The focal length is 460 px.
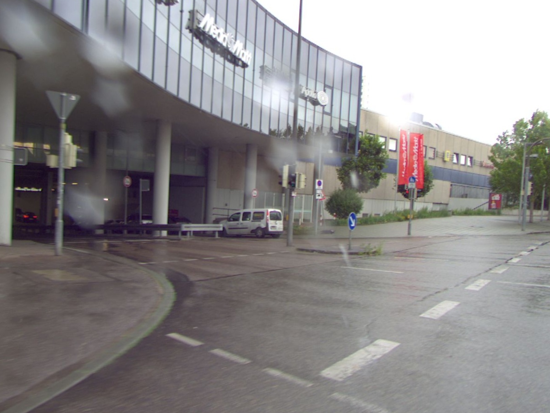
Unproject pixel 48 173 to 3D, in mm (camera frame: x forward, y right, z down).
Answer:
(35424, -18495, -2664)

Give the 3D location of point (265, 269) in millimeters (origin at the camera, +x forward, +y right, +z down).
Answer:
(10660, -240, 1394)

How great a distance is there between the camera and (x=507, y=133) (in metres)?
44.0

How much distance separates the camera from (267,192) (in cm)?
4136

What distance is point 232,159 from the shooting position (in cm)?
3808

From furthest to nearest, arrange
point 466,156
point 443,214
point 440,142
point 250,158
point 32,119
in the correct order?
point 466,156, point 440,142, point 443,214, point 250,158, point 32,119

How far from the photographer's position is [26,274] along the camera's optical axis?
7573 mm

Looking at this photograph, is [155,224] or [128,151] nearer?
[155,224]

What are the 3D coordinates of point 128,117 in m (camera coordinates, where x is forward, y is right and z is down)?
(23.15, -7.65, -4.49)

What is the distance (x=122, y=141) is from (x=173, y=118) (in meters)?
8.97

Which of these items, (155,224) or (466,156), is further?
(466,156)

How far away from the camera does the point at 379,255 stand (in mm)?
14621

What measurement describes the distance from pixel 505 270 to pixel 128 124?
67.7ft

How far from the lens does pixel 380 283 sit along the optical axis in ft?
30.1

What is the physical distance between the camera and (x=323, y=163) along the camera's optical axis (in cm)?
4687

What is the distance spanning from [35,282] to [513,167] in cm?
4312

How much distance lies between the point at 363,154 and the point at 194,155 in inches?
586

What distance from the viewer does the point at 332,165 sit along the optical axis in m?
47.9

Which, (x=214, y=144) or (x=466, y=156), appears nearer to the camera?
(x=214, y=144)

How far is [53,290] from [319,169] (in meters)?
34.2

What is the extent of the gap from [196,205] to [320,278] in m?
28.1

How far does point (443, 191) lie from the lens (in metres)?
65.6

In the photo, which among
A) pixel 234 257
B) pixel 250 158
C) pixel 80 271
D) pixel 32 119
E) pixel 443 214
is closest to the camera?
pixel 80 271
